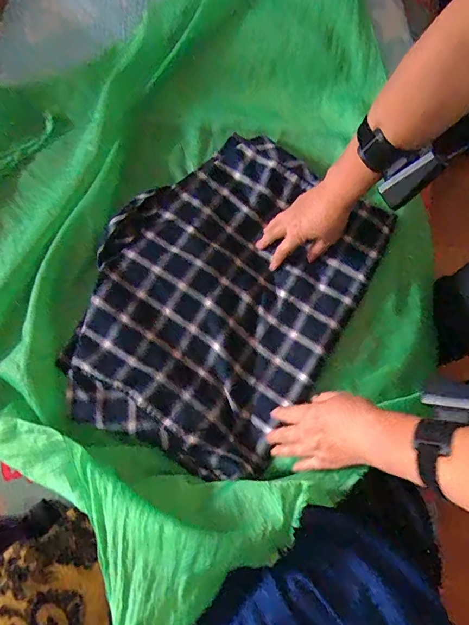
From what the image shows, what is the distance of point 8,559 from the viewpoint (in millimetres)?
418

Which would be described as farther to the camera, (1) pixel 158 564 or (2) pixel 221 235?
(2) pixel 221 235

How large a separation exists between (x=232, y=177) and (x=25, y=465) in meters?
0.519

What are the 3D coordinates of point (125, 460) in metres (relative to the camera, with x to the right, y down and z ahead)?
(-0.145, 0.197, 0.534)

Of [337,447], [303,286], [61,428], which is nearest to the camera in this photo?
[337,447]

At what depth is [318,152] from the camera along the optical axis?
2.316 feet

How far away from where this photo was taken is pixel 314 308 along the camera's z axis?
1.987 feet

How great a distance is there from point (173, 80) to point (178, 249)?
0.345 metres

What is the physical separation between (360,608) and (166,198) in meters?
0.597

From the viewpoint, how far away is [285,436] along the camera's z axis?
19.93 inches

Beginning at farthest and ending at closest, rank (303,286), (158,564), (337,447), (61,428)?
(303,286) → (61,428) → (337,447) → (158,564)

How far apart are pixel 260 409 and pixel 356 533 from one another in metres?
0.190

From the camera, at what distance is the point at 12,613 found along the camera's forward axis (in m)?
0.384

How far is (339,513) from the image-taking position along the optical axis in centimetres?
46.9

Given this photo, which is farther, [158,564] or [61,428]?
[61,428]

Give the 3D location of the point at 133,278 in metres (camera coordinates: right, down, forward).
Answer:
(-0.150, -0.050, 0.595)

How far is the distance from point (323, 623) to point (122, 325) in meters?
0.423

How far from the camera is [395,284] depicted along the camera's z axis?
63.4 cm

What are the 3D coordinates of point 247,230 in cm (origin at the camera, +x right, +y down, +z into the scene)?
(2.1, -13.5, 65.8)

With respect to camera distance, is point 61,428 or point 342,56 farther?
point 342,56

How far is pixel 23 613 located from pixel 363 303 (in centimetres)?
55.0

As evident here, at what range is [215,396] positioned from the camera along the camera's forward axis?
0.575 meters

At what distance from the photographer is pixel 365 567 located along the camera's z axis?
1.426ft
